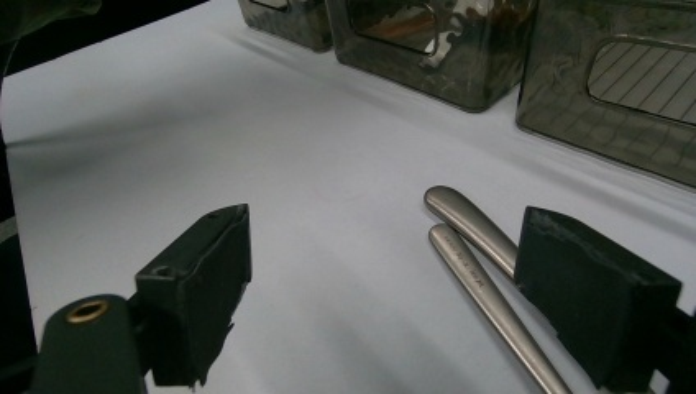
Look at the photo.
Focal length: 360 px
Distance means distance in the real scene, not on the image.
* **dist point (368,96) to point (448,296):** 168 mm
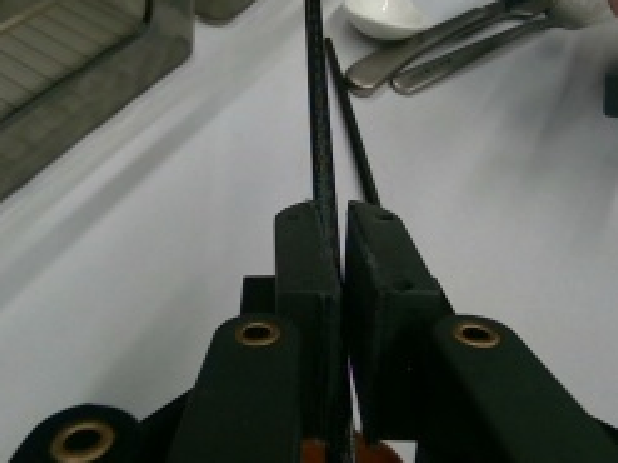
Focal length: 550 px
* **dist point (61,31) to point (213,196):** 116 mm
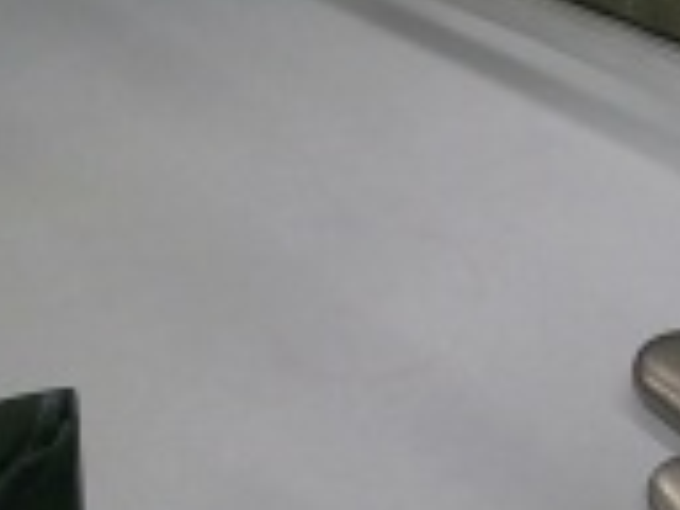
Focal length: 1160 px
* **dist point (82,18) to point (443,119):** 116 mm
